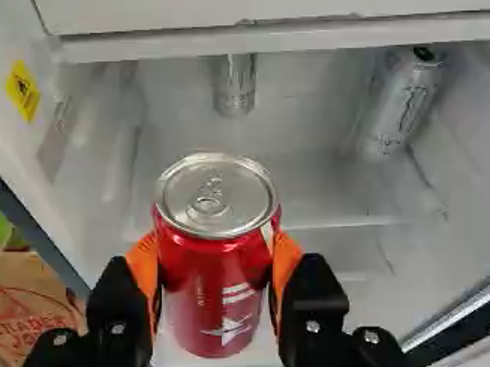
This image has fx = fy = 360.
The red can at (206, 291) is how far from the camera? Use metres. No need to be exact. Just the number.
0.16

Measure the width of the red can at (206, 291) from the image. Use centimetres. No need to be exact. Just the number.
5

